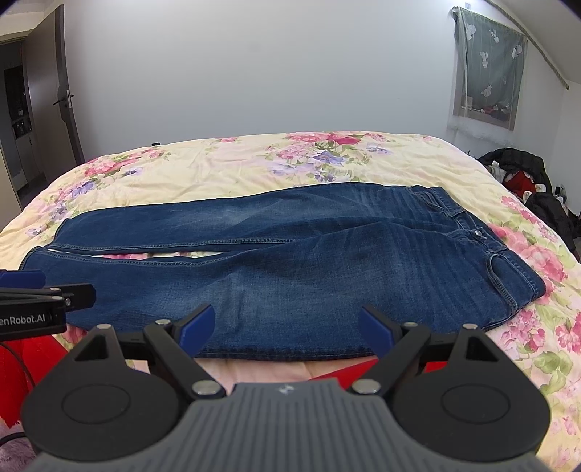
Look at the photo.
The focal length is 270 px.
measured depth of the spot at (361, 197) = 57.8 centimetres
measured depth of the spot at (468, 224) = 49.0 centimetres
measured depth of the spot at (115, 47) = 147.4 centimetres
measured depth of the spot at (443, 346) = 7.8 centimetres
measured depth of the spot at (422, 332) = 8.3 centimetres
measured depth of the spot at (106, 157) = 99.9 centimetres
